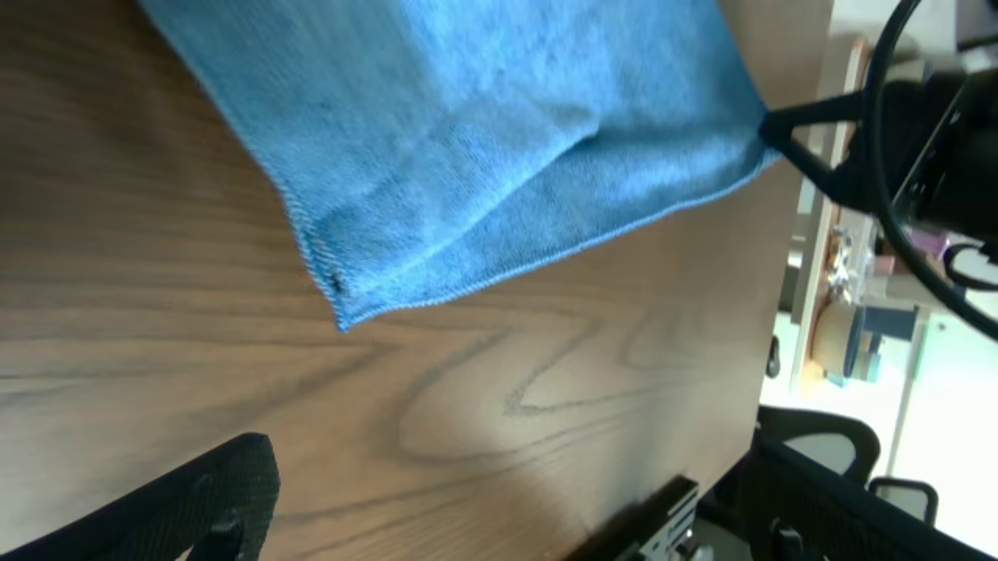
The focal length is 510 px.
To aim at the blue cloth @ column 476, row 133, must I shift up or down in what my camera sees?
=> Up.
Is the blue cloth @ column 476, row 133 right of the gripper or left of it?
=> Left.
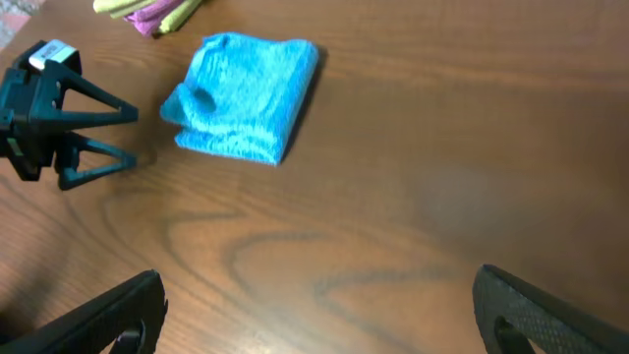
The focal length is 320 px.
Is the blue cloth @ column 234, row 103 right of the gripper or left of it?
=> Left.
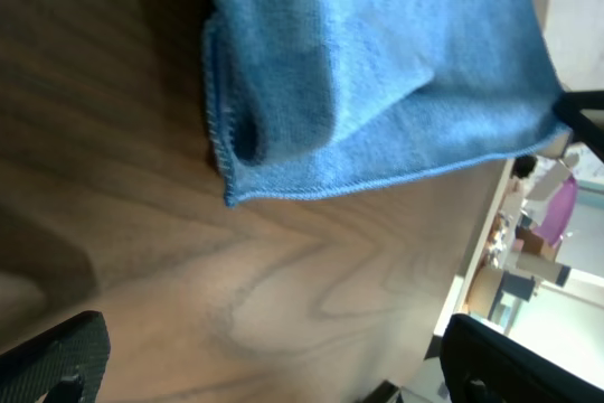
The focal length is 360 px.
Is the blue cloth @ column 374, row 93 right of the gripper or left of it?
=> Right.
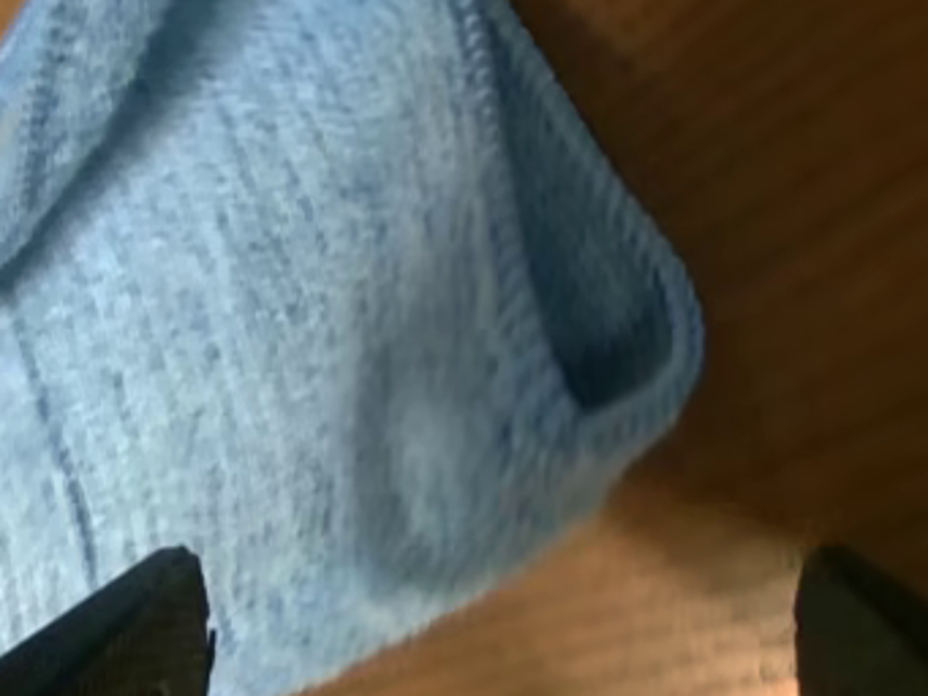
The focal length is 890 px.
Is the blue cloth @ column 259, row 308 right of the gripper or left of it?
=> Left.
